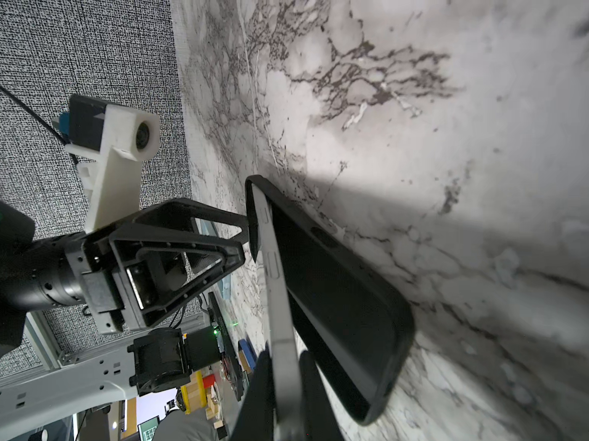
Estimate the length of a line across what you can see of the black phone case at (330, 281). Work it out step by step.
Actual span ≈ 12.9 cm
Edges: (268, 180), (394, 383)
Span in pixels = sqrt((394 - 268)^2 + (383 - 180)^2) = 239 px
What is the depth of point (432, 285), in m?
0.085
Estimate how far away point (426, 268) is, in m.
0.086
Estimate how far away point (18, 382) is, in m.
0.342
